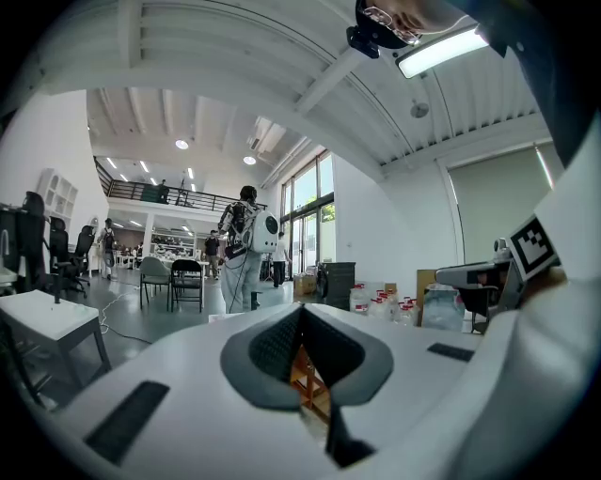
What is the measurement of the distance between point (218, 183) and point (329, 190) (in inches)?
186.59

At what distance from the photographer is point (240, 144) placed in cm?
472.9

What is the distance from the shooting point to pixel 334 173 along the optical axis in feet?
11.19

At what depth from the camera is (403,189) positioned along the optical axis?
6.551 feet

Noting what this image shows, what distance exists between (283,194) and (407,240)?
5452 millimetres

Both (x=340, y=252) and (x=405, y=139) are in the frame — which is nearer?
(x=405, y=139)

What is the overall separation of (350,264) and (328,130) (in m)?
1.95

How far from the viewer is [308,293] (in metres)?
3.16

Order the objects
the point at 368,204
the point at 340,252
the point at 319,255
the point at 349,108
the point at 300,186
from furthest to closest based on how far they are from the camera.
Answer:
1. the point at 300,186
2. the point at 319,255
3. the point at 340,252
4. the point at 368,204
5. the point at 349,108

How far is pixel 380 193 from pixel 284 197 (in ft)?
15.16

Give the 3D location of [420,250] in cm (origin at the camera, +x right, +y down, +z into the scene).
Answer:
(180.9, 16.3, 176.1)

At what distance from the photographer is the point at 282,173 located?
574.0 cm

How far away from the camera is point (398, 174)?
205.8 cm

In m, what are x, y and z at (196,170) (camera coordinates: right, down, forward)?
(-4.337, -2.881, 4.745)

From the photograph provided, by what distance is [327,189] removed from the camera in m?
4.07

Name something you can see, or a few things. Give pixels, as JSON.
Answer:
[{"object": "wooden cabinet", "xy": [307, 374]}]

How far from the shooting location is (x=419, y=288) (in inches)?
66.82

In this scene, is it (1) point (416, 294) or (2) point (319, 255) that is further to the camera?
(2) point (319, 255)
